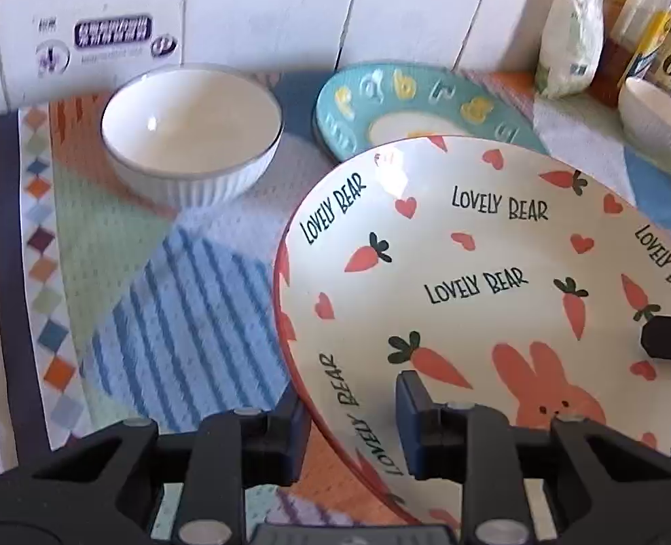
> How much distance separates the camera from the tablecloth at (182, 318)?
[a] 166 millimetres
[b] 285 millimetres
[b]
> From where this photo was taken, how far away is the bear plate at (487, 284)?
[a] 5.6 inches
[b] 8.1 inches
[b]
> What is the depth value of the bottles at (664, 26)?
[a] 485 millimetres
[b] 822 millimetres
[a]
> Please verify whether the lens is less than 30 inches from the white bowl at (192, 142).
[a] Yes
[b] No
[a]
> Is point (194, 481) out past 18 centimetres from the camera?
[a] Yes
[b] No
[b]
